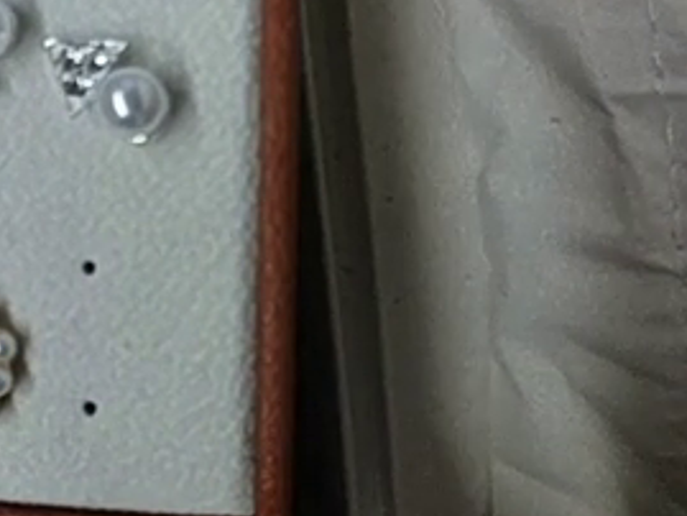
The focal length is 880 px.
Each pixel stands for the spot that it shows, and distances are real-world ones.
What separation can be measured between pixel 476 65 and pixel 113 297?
58mm

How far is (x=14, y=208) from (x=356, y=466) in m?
0.072

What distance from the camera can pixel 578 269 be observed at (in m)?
0.107

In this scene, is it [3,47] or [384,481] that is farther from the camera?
[384,481]

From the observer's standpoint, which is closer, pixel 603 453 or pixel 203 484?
pixel 203 484

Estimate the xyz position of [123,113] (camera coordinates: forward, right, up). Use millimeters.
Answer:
(82, -21, 14)

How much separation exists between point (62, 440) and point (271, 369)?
0.023m

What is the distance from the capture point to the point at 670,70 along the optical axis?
88mm

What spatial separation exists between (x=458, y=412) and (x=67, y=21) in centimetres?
8.4

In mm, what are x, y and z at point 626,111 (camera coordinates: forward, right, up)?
(95, 32, 16)

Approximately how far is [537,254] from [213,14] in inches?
2.10

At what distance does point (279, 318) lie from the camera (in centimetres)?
8.6

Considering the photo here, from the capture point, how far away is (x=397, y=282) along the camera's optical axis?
5.10 inches

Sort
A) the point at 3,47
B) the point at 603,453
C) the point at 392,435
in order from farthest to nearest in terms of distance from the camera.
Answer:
1. the point at 392,435
2. the point at 603,453
3. the point at 3,47

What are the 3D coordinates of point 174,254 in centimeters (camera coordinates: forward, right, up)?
(8.5, -1.6, 0.0)

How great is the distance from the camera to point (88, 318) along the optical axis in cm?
8.5

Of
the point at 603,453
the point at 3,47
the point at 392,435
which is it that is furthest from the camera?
the point at 392,435

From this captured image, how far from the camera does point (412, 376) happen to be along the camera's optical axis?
0.435 feet

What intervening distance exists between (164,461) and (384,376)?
0.173 feet

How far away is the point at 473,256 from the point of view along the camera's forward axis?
125mm

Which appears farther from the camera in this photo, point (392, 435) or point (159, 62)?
point (392, 435)

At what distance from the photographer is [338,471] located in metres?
0.134

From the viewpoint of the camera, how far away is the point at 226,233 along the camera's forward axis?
8.5 centimetres
